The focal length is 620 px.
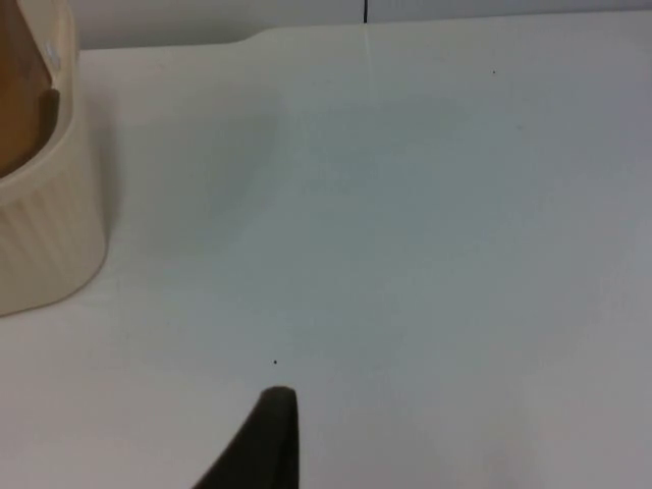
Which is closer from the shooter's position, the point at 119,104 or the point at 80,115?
the point at 80,115

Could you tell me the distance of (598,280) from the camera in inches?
18.85

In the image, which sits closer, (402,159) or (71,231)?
(71,231)

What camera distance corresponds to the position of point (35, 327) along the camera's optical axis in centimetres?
46.1

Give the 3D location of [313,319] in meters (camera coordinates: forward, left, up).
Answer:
(0.460, 0.009, -0.043)

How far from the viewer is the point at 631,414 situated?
408 millimetres

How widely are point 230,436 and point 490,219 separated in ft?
0.905

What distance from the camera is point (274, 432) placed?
9.5 cm

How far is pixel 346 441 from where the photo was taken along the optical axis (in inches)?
15.68

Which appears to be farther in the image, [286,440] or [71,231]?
[71,231]

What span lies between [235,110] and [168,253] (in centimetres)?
19.4

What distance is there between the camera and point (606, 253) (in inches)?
19.52

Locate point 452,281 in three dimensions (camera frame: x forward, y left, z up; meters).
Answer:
(0.481, -0.099, -0.015)

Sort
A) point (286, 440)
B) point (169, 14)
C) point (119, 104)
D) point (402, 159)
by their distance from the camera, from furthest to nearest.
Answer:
point (169, 14), point (119, 104), point (402, 159), point (286, 440)

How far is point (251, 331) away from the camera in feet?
1.490

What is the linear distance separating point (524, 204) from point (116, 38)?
1.643 feet

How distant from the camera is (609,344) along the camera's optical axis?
0.441m

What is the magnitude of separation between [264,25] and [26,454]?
52.7 cm

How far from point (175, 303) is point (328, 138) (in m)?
0.227

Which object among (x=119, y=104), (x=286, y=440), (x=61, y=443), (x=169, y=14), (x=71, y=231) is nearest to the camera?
(x=286, y=440)

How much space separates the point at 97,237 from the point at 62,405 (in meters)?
0.131

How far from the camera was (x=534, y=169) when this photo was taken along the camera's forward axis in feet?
1.838

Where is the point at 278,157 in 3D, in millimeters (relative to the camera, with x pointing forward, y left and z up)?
(580, 43, 98)
